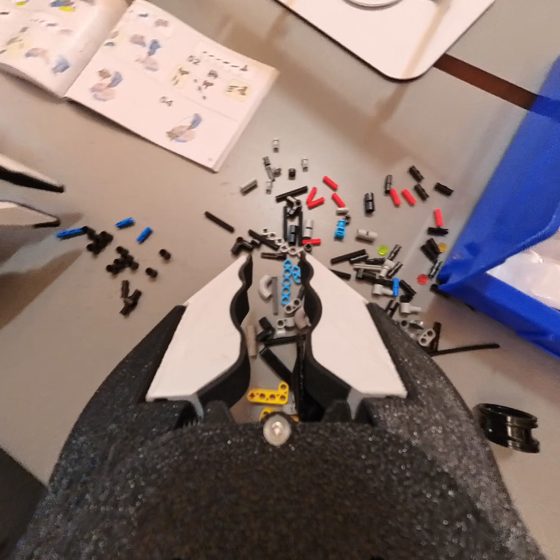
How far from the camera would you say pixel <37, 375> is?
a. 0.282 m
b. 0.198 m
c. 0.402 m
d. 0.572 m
b.
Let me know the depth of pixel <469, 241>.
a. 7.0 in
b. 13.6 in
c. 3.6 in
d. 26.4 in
a.
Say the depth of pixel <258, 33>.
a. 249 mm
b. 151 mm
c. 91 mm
a.
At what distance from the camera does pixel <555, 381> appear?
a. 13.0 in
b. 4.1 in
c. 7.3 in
c.
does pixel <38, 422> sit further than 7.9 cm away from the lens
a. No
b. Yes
b.
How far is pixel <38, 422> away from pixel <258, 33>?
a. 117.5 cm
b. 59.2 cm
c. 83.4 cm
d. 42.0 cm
d.
